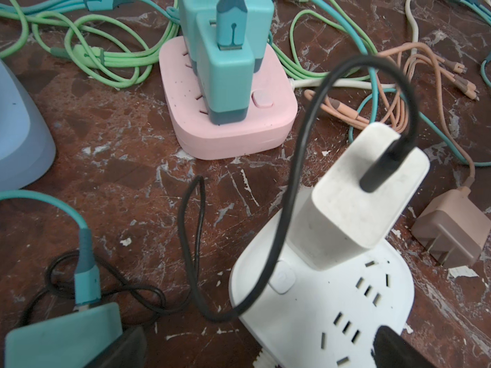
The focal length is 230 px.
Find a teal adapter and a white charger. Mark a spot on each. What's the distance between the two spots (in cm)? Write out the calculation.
Teal adapter: at (60, 349), depth ≈ 10.4 cm
White charger: at (360, 202), depth ≈ 9.1 cm
Gap in the image plane ≈ 14.3 cm
Depth gap = 10.4 − 9.1 = 1.3 cm
Distance = √(gap in the image plane² + depth gap²) = √(14.3² + 1.3²) = 14.4 cm
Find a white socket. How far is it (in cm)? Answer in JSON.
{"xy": [324, 325], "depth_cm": 12.9}
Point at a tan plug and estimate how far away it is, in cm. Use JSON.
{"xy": [451, 235], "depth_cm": 17.3}
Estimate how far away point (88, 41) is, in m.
0.207
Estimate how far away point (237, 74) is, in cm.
13.0
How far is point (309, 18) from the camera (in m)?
0.282
